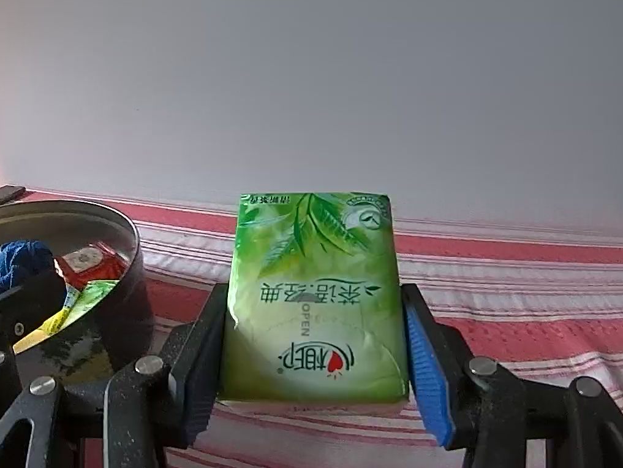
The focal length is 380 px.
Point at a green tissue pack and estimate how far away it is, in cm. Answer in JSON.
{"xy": [313, 329], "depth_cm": 9.8}
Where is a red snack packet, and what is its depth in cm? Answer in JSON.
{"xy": [92, 263], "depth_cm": 28.6}
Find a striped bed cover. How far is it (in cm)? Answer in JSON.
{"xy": [562, 304], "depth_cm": 28.8}
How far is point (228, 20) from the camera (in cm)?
43.2
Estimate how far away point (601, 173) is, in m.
0.427
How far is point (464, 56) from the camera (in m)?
0.412
